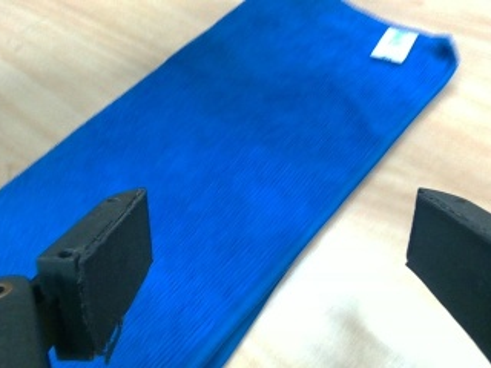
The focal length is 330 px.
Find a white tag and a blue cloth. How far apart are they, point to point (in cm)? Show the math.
White tag: at (393, 49), depth ≈ 21.9 cm
Blue cloth: at (255, 128), depth ≈ 20.0 cm
Gap in the image plane ≈ 10.7 cm
Depth gap = 21.9 - 20.0 = 1.9 cm
Distance = √(gap in the image plane² + depth gap²) = √(10.7² + 1.9²) = 10.9 cm
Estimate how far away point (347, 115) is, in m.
0.198
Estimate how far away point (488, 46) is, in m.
0.222
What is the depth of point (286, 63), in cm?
23.1
